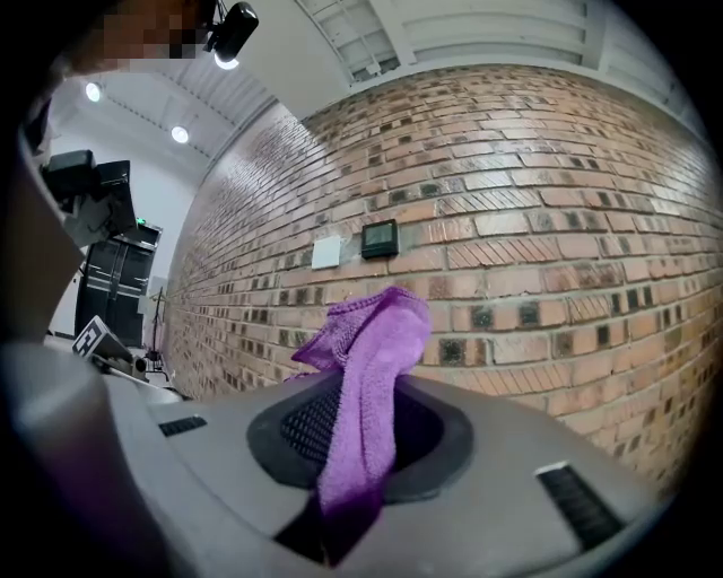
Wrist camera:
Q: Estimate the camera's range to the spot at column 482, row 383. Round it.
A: 25 cm
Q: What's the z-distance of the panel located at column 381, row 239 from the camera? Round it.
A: 39 cm
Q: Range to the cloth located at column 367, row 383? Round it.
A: 9 cm
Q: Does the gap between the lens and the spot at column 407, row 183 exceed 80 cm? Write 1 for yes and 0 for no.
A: 0
